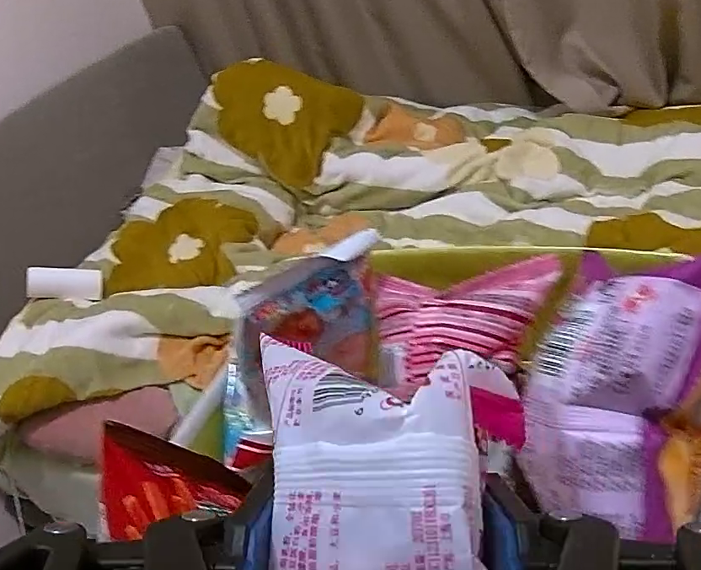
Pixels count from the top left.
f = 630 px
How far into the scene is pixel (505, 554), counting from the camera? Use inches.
3.8 inches
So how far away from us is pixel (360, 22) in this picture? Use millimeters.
1444 millimeters
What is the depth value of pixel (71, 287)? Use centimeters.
97.4 centimeters
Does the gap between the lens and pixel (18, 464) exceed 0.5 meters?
yep
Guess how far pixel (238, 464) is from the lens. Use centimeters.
31.2 centimeters
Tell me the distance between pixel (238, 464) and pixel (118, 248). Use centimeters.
86.1 centimeters
